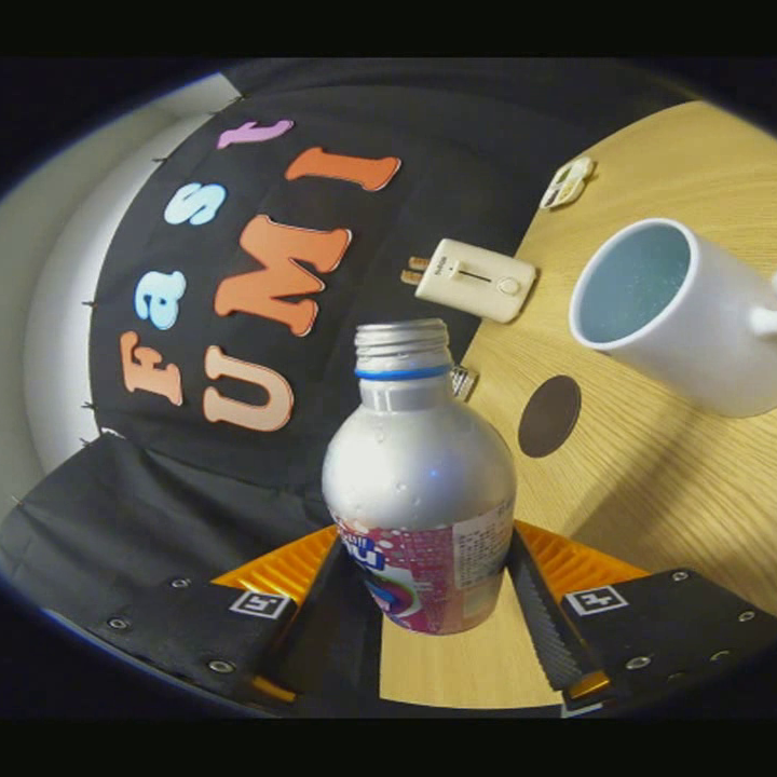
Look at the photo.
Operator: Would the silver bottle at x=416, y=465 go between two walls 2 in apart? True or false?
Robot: False
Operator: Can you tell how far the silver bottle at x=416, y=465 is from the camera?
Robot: ~3.8 in
